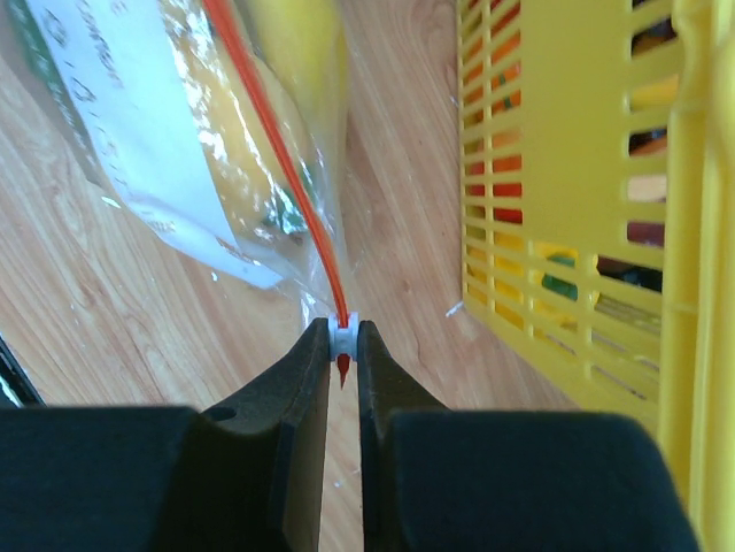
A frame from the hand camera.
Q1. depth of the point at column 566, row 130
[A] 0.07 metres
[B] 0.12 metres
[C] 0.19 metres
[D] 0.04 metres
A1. C

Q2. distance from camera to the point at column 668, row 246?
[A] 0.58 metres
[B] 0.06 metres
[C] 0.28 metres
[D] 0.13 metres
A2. D

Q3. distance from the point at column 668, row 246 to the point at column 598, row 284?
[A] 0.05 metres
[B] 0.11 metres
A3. A

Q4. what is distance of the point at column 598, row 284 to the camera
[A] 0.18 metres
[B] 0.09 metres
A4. A

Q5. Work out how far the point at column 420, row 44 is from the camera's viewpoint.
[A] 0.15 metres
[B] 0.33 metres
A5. B

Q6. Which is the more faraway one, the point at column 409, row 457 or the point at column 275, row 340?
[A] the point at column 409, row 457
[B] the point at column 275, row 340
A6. B

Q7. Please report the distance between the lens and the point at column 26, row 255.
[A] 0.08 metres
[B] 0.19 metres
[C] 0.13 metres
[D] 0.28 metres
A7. D

